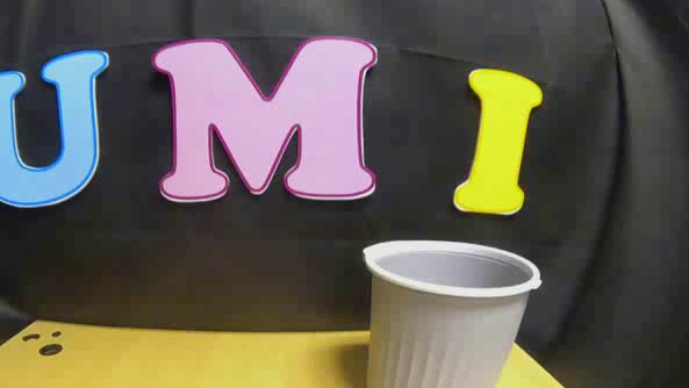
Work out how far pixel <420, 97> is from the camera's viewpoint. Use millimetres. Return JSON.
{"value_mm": 650}
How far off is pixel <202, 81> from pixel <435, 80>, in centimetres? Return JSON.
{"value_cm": 41}
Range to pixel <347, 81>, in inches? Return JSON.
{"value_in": 24}
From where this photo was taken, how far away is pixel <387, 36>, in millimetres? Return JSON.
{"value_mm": 623}
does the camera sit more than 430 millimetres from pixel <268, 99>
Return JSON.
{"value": true}
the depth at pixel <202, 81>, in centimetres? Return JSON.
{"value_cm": 57}
